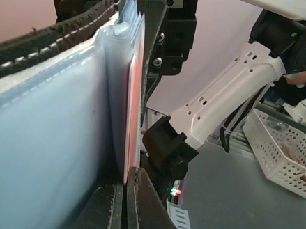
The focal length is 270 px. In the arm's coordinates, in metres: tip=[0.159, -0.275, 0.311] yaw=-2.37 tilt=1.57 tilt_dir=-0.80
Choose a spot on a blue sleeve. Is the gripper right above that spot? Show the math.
Blue sleeve: pixel (7, 152)
Spot straight below the gripper: (124, 183)
Error right in the picture ≈ -0.036 m
Error up in the picture ≈ -0.029 m (measured in the arm's xy plane; from this camera angle, the point appears above the landing spot)
Picture right, in the arm's axes = (cos(yaw), sin(yaw)) = (cos(-2.37), sin(-2.37)) = (-0.717, -0.697)
Picture up, in the arm's axes = (-sin(yaw), cos(yaw)) = (0.697, -0.717)
Move = error right × picture right + error up × picture up = -0.036 × (-0.717, -0.697) + (-0.029) × (0.697, -0.717) = (0.006, 0.046) m
Goal = tip + move = (0.159, -0.275) + (0.006, 0.046) = (0.165, -0.229) m
Length of the move = √(0.006² + 0.046²) = 0.046 m
Lined up (within 0.02 m)? 0.046 ≥ 0.02, so no
